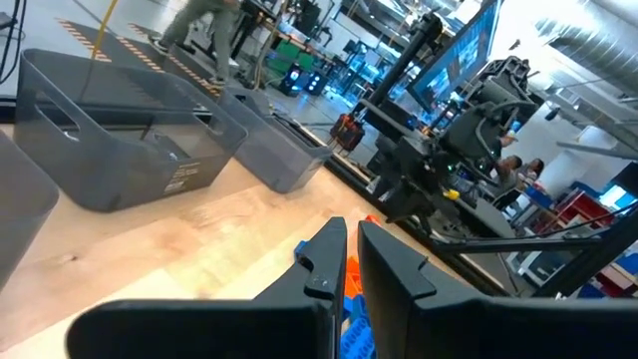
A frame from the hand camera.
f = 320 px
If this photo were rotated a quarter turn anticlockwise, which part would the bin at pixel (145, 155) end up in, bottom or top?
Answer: bottom
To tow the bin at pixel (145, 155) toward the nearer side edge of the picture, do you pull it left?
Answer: yes
